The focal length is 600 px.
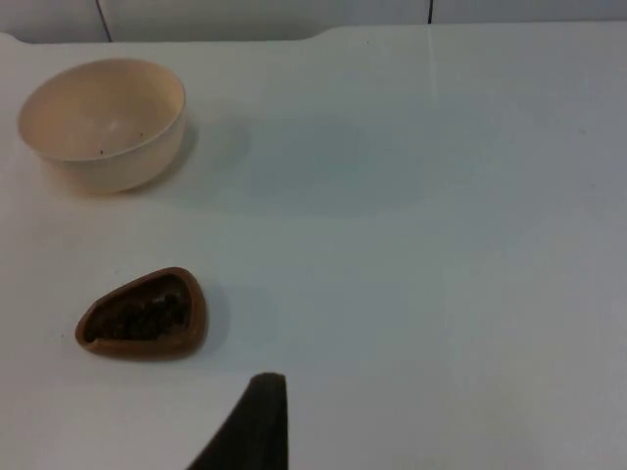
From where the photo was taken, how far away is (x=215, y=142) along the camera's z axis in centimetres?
60.0

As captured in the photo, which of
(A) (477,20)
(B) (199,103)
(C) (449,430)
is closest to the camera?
(C) (449,430)

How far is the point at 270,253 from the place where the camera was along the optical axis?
50.3cm

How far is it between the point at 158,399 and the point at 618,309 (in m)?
0.343

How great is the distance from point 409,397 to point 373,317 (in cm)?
6.9

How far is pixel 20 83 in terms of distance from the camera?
685 millimetres

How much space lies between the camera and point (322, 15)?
71.9cm

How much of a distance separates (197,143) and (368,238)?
212 millimetres

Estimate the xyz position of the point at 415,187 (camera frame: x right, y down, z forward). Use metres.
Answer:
(0.094, -0.059, 0.543)

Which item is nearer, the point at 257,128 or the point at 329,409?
the point at 329,409

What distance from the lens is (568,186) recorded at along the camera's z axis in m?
0.533

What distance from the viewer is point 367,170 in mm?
561

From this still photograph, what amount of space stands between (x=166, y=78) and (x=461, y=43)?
0.341m

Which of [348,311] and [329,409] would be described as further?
[348,311]

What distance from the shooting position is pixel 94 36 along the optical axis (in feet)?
2.482

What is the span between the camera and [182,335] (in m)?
0.434

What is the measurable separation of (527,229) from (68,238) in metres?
0.395

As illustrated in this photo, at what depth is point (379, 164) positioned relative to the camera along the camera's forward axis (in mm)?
565

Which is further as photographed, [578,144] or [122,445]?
[578,144]

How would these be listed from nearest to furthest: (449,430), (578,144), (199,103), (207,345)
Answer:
(449,430)
(207,345)
(578,144)
(199,103)

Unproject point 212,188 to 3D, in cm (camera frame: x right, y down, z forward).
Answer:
(-9.4, -6.0, 55.8)

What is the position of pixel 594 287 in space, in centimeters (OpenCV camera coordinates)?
(21.6, 2.7, 46.2)

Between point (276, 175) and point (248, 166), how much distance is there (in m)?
0.031
